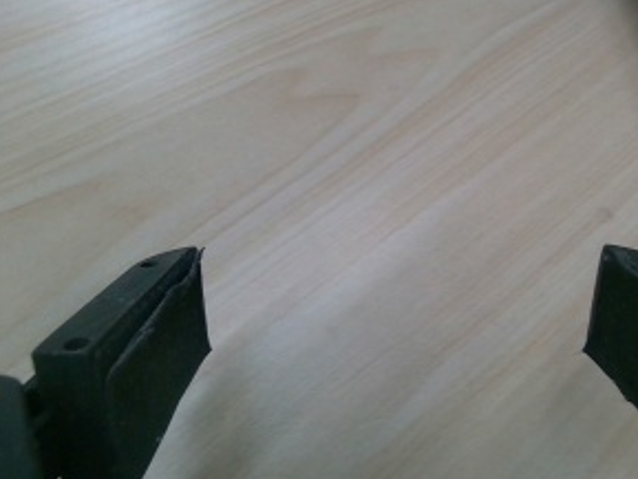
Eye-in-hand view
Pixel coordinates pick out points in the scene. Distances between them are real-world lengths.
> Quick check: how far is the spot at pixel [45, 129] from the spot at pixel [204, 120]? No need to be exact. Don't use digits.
Two inches
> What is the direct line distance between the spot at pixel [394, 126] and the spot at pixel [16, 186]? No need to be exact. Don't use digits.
Five inches
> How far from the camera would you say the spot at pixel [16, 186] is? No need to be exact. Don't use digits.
Six inches
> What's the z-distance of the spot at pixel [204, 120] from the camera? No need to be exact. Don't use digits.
Six inches
